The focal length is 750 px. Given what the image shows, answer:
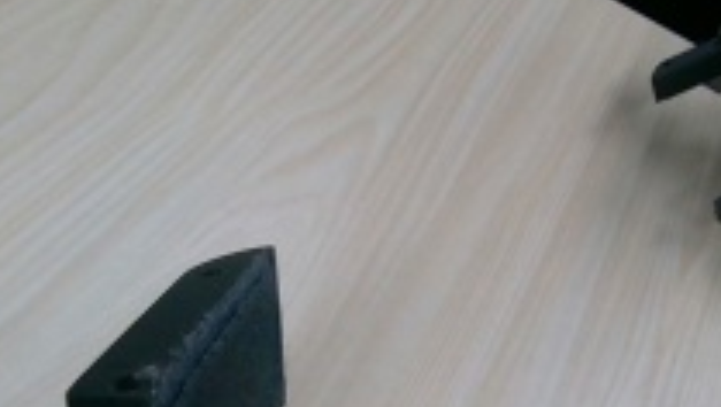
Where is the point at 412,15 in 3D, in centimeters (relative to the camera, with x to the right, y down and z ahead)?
(3.1, -10.8, 43.8)

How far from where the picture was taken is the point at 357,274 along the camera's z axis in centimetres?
31.4

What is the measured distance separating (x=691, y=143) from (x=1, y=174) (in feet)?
1.14

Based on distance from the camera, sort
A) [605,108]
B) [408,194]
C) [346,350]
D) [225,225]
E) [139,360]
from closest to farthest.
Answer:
1. [139,360]
2. [346,350]
3. [225,225]
4. [408,194]
5. [605,108]

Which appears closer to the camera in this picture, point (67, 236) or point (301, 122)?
point (67, 236)

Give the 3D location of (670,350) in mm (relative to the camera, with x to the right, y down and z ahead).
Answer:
(141, 66, 320)

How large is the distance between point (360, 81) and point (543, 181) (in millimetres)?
107

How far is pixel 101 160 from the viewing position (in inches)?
12.78

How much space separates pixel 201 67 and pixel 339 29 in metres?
0.08

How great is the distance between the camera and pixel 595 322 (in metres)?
0.32

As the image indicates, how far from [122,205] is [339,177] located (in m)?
0.09

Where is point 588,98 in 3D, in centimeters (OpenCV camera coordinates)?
(13.2, -6.1, 42.4)

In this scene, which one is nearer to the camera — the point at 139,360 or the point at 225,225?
the point at 139,360

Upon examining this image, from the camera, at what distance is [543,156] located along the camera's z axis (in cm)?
38.5

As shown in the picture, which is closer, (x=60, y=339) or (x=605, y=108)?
(x=60, y=339)

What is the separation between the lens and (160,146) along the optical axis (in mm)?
337

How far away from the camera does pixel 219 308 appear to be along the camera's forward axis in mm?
84

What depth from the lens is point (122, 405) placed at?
0.222 feet

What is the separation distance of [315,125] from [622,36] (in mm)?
230

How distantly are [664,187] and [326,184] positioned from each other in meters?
0.18

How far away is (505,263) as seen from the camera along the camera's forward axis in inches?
13.12

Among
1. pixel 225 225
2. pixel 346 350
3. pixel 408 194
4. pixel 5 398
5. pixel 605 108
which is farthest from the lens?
pixel 605 108

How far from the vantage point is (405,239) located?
0.33 m
